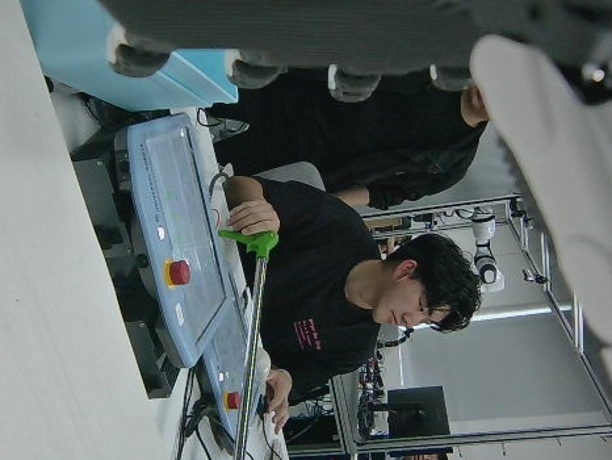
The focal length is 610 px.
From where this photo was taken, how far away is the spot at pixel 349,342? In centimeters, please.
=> 172.4
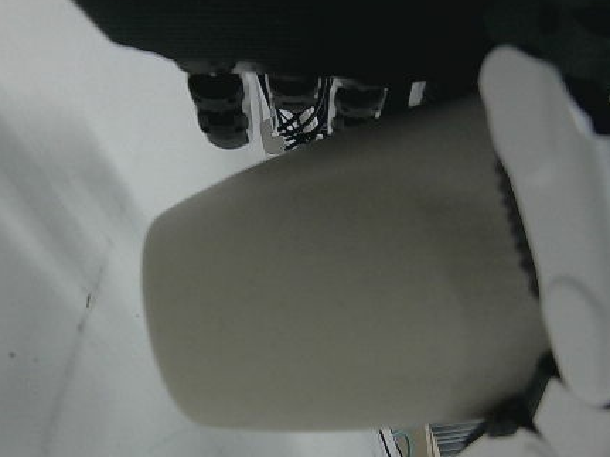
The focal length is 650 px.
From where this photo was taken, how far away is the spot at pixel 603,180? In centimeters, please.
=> 7.3
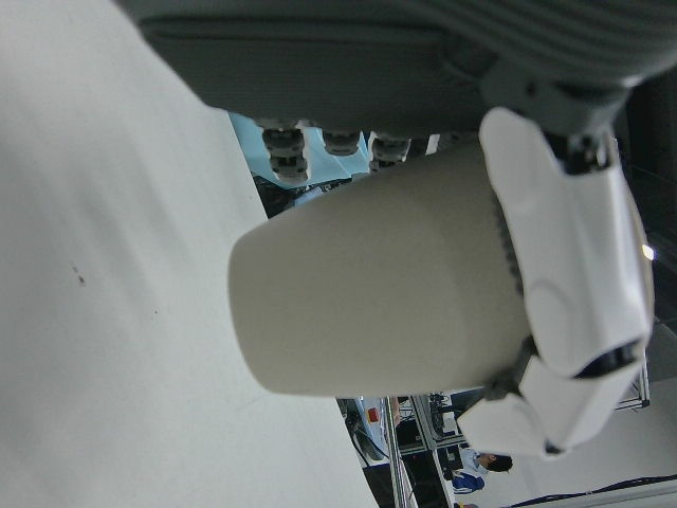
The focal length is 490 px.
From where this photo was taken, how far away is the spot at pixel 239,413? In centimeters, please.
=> 36.2
